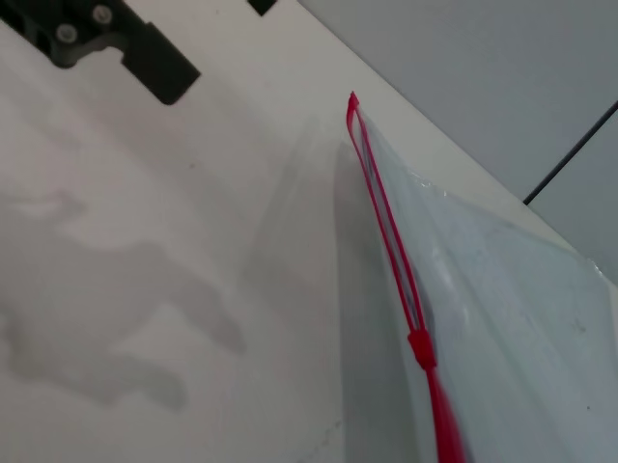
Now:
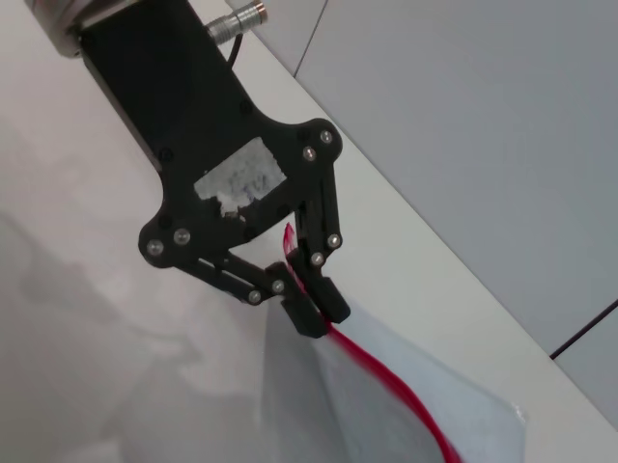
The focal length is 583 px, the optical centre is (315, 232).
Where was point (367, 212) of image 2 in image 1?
[309, 67]
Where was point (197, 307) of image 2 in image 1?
[101, 182]
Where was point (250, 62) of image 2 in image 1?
out of view
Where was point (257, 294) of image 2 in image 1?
moved
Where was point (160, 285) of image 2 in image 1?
[50, 160]
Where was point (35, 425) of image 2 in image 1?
out of view
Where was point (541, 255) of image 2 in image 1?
[512, 89]
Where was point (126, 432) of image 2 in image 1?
[15, 332]
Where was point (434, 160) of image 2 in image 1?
out of view
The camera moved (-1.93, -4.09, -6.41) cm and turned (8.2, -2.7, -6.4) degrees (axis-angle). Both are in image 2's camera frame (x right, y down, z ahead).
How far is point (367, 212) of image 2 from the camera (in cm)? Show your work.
Same point in image 1: (309, 67)
Lens distortion: small
With the camera's turn undone = (309, 67) rotated by (-8.2, 2.7, 6.4) degrees = (350, 156)
Parallax in y = 156 - 212 = -56 px
Pixels from centre = 156 - 232 = -76 px
Depth = (focal length · move down - pixels from centre · move ahead) / parallax = (583 · (-4.09) - (-76) · (-6.41)) / (-56) = (-2384.47 - 487.16) / (-56) = -2871.63 / (-56) = 51.3 cm
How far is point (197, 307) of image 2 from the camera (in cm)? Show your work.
Same point in image 1: (101, 182)
Lens distortion: small
With the camera's turn undone = (101, 182) rotated by (-8.2, 2.7, 6.4) degrees = (135, 244)
Parallax in y = 244 - 307 = -63 px
Pixels from centre = 244 - 232 = 12 px
Depth = (focal length · move down - pixels from centre · move ahead) / parallax = (583 · (-4.09) - 12 · (-6.41)) / (-63) = (-2384.47 - (-76.92)) / (-63) = -2307.55 / (-63) = 36.6 cm
